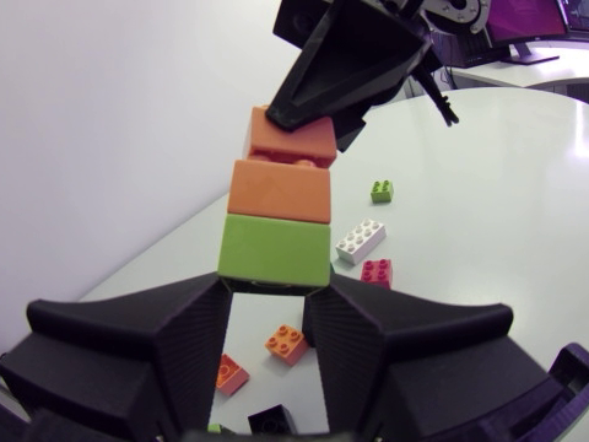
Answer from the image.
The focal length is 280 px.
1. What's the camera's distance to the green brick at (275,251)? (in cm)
8.2 centimetres
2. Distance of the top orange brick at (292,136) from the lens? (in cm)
9.5 centimetres
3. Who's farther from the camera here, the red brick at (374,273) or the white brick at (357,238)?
the white brick
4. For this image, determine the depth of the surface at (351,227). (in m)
0.403 metres
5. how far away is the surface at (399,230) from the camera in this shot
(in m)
0.357 metres
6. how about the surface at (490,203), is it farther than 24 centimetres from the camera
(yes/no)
yes
